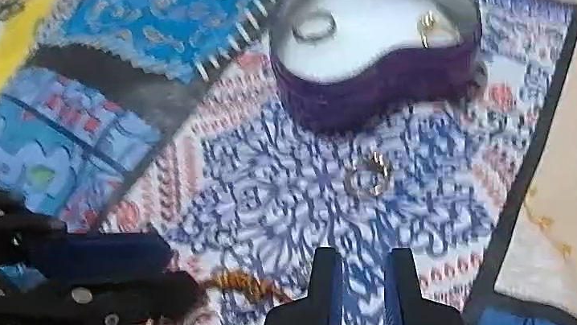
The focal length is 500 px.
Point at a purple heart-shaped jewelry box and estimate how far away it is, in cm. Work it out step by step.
Pixel: (411, 70)
Endpoints: (271, 44), (479, 44)
Size in pixels = 479 - 271 = 208 px
Real size ~ 9.7 cm
Depth = focal length * real size / size in pixels = 500 * 9.7 / 208 = 23.3 cm
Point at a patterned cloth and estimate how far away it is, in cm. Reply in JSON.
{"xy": [170, 11], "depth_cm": 31.8}
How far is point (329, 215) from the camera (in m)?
0.198
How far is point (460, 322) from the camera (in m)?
0.092
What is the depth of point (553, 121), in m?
0.223
